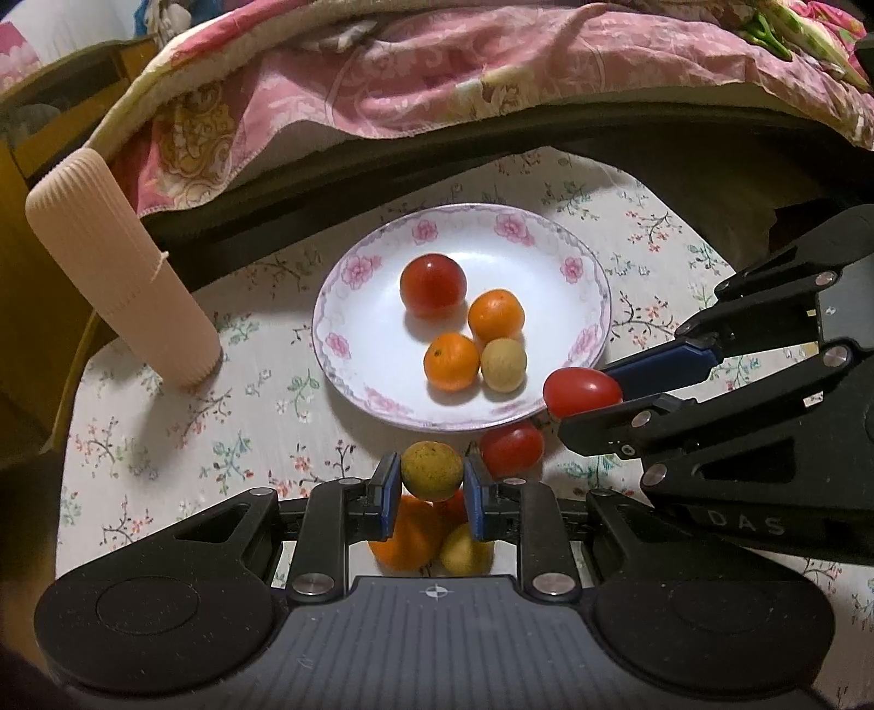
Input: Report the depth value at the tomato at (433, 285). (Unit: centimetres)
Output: 24.1 centimetres
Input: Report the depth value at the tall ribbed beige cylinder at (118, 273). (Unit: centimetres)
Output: 18.0 centimetres
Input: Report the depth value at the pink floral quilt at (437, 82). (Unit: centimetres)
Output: 25.1 centimetres
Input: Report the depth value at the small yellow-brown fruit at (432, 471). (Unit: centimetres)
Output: 14.7 centimetres
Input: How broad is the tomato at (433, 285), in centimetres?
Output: 4.2 centimetres
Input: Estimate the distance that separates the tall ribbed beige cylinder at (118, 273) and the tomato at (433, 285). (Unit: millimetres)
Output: 193 millimetres
